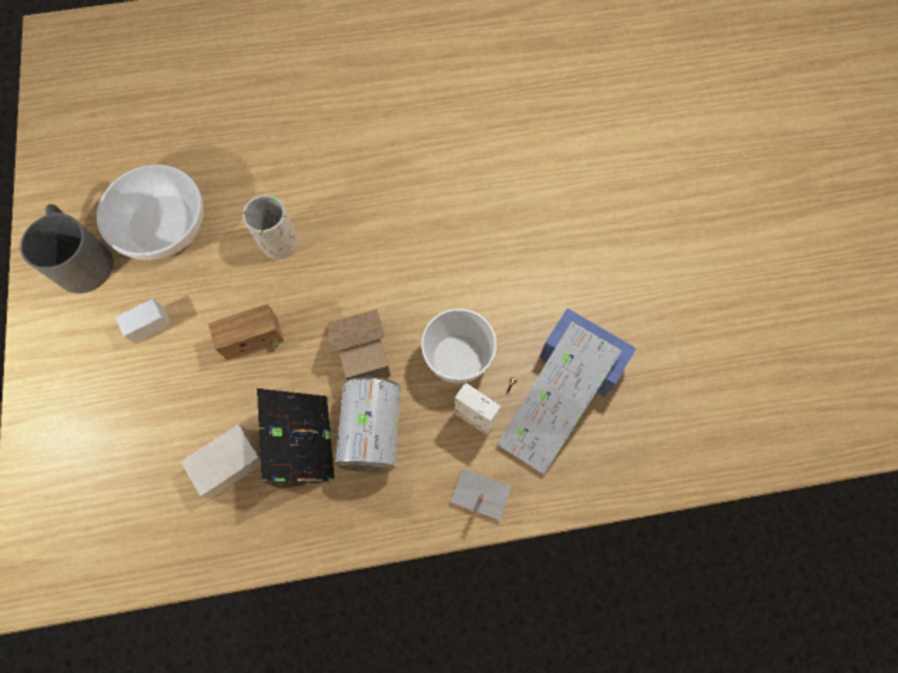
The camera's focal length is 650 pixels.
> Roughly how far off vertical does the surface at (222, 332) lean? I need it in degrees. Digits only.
90
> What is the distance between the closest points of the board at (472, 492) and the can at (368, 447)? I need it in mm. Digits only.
82
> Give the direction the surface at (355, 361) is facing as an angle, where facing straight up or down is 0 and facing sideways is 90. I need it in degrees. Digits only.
0
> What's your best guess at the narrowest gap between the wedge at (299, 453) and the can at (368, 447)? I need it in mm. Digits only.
22
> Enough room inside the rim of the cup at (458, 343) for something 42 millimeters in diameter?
Yes.
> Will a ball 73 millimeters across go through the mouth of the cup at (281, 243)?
No.
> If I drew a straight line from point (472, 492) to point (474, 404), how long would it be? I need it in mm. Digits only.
125
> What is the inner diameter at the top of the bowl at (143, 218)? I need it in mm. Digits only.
139
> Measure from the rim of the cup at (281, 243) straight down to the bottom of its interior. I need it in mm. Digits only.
84
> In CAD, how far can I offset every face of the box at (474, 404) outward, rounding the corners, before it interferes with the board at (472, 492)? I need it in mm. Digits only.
53
